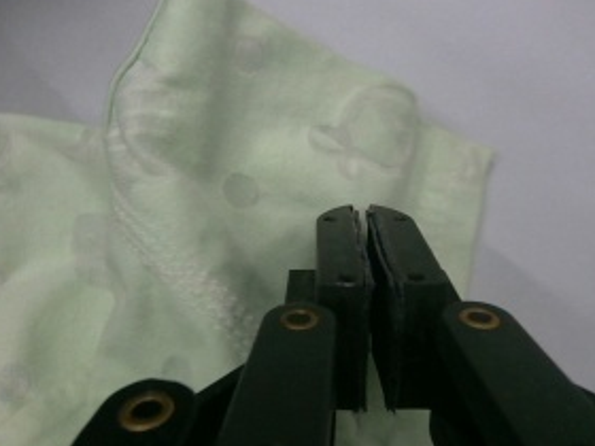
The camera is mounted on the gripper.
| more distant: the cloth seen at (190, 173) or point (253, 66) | point (253, 66) |
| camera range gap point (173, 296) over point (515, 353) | 33 millimeters |
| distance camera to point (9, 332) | 98 millimeters |
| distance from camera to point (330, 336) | 65 millimeters |
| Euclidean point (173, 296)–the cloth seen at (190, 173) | 29 millimeters |
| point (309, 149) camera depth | 118 millimeters |
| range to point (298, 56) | 144 millimeters |
